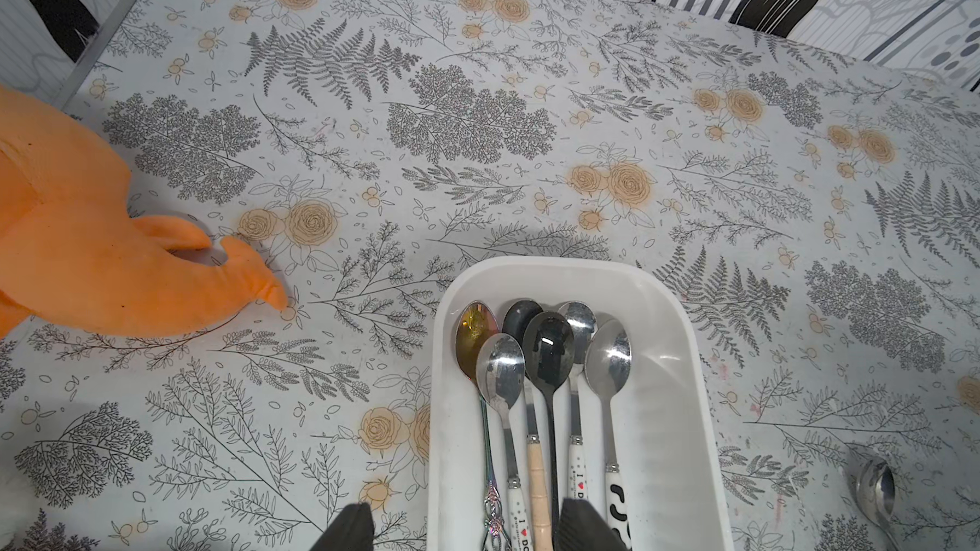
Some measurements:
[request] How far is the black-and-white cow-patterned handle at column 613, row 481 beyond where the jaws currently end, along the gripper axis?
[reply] 117 mm
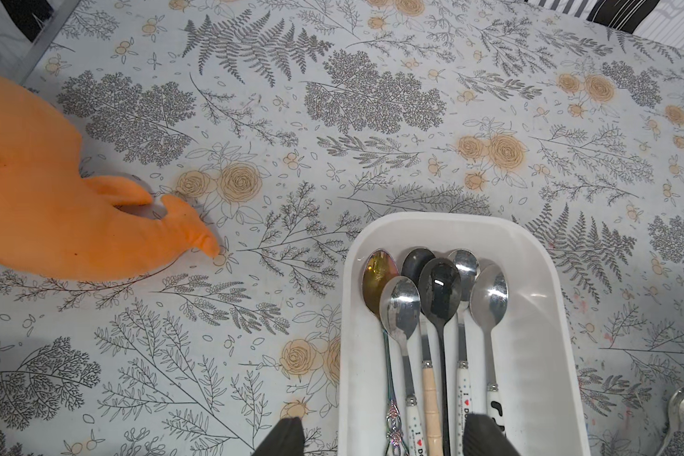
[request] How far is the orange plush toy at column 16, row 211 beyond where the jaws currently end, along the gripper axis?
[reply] 131 mm
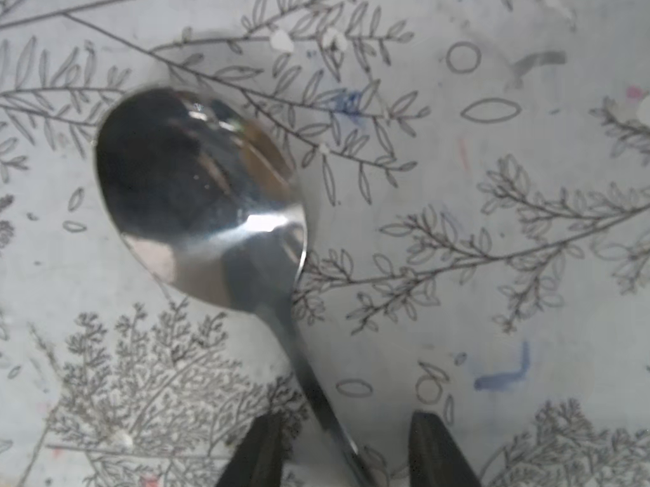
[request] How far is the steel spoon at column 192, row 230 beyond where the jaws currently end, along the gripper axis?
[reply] 9 mm
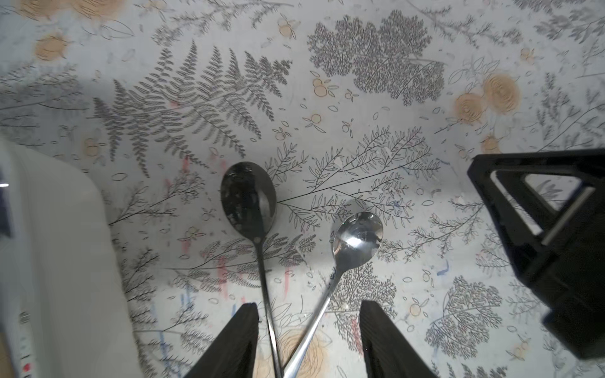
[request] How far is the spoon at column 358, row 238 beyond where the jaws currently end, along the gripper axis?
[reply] 71 mm
